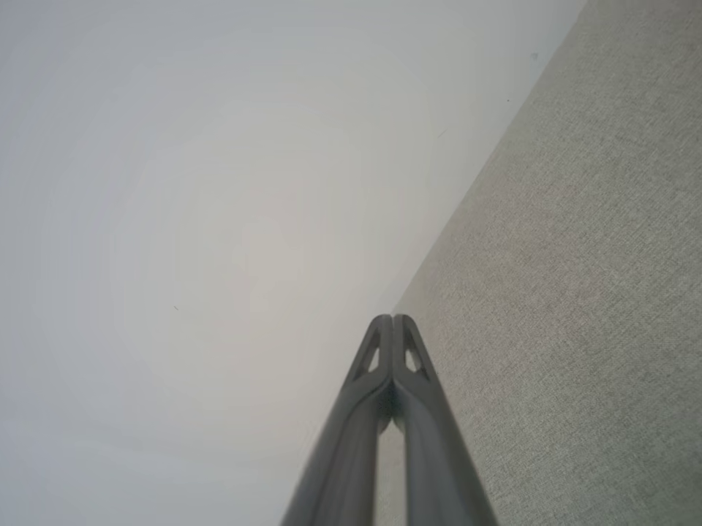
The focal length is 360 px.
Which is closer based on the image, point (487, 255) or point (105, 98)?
point (487, 255)

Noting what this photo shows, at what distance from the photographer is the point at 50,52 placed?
0.49 meters

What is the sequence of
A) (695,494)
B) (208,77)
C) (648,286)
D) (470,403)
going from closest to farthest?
1. (695,494)
2. (648,286)
3. (470,403)
4. (208,77)

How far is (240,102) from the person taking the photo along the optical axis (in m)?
0.53

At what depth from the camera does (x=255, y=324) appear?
0.66 m

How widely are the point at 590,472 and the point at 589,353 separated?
0.05 meters

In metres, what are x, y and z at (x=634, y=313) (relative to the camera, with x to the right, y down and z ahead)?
(0.132, 0.024, 0.154)

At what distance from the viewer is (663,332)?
0.454 feet

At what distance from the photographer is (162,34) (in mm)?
482

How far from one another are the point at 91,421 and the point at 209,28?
2.714 ft

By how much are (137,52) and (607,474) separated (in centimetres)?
64.1

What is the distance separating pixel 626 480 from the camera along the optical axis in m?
0.14

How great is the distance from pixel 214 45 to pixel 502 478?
57.5 centimetres

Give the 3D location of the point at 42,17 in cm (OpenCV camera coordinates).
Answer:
(-39.0, -31.0, 46.7)

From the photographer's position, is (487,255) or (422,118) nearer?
(487,255)

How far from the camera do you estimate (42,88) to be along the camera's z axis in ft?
1.66

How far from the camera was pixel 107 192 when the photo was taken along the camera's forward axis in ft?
1.90

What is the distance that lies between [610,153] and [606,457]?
0.549ft

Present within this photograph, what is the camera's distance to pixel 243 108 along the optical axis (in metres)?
0.53

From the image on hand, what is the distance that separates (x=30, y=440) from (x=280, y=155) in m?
0.87

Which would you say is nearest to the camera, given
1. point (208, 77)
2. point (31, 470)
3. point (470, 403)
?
point (470, 403)

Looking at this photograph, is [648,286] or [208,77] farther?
[208,77]

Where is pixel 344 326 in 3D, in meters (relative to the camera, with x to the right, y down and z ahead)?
(-0.012, 0.119, 0.673)
